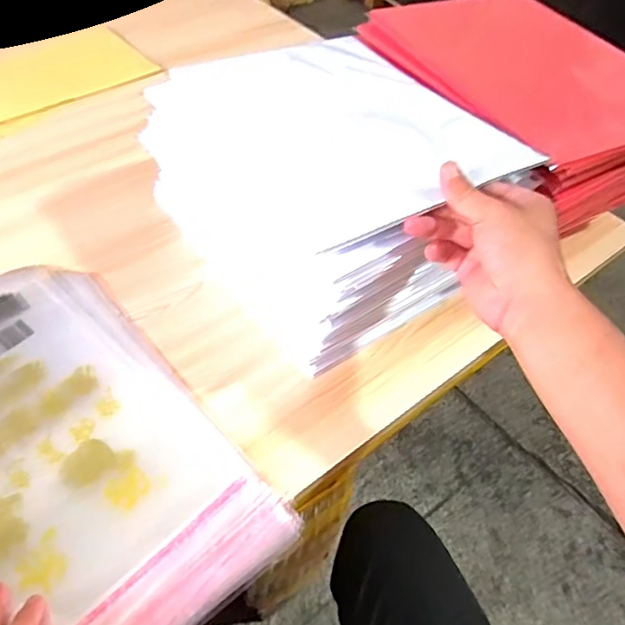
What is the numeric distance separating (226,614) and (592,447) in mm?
937

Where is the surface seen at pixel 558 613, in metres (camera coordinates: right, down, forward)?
(0.497, 0.606, 1.144)

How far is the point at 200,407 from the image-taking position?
18.91 inches

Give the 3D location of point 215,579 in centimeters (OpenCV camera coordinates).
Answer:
(-6.8, 18.7, 39.6)

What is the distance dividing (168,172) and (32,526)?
338 millimetres

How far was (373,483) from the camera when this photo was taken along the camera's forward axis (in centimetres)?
126.4

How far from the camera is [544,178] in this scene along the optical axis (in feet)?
1.598

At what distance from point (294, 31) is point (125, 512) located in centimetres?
84.3

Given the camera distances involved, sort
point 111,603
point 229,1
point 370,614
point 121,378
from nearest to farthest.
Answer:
point 111,603
point 121,378
point 370,614
point 229,1

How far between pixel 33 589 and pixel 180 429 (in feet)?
0.482

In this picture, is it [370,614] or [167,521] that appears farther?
[370,614]

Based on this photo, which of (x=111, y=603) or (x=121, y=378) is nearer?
(x=111, y=603)

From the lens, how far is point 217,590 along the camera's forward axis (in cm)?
39.3

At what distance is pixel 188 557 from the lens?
403 mm

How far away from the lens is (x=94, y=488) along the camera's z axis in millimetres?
427

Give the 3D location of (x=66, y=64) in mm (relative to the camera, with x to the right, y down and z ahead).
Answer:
(-363, -365, 836)

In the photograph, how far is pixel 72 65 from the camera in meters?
0.833

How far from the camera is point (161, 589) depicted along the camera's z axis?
388 millimetres

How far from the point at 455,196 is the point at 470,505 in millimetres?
1010

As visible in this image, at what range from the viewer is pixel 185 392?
1.613 feet

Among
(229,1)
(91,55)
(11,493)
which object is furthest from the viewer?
(229,1)

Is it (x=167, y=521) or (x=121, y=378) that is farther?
(x=121, y=378)

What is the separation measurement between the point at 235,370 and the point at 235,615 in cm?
79.3
